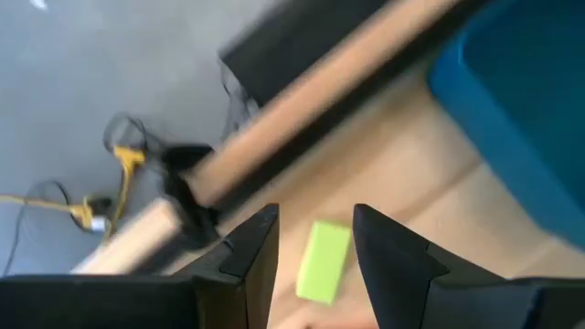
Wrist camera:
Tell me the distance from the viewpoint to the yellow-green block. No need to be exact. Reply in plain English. In camera coordinates, the yellow-green block has a depth of 22 cm.
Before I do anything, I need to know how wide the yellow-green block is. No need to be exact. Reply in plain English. The yellow-green block measures 3 cm across.
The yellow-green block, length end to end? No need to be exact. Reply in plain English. The span of the yellow-green block along its longest direction is 6 cm.
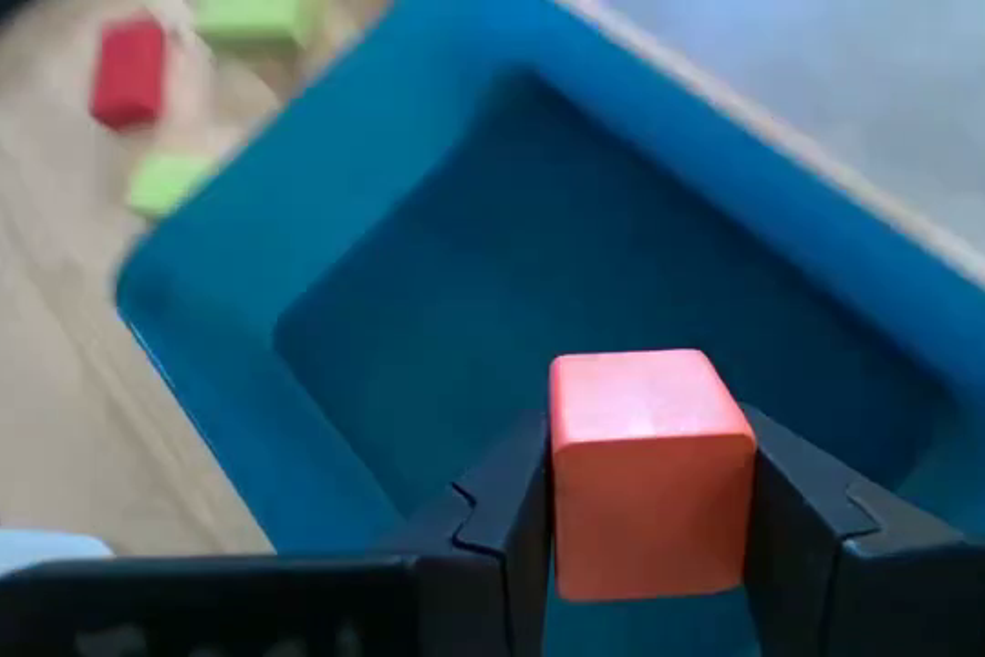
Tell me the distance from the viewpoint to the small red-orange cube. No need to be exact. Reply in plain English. In camera coordinates, the small red-orange cube has a depth of 8 cm.
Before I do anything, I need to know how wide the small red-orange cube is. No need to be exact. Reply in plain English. The small red-orange cube measures 3 cm across.
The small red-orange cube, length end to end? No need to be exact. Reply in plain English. The span of the small red-orange cube along its longest direction is 4 cm.
